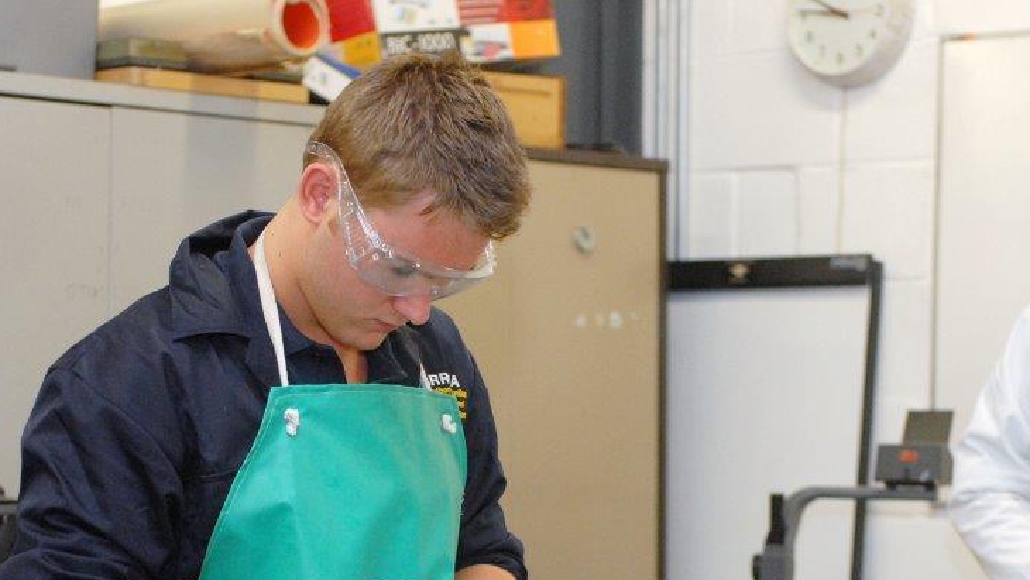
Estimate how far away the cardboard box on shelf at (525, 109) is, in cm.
391.0
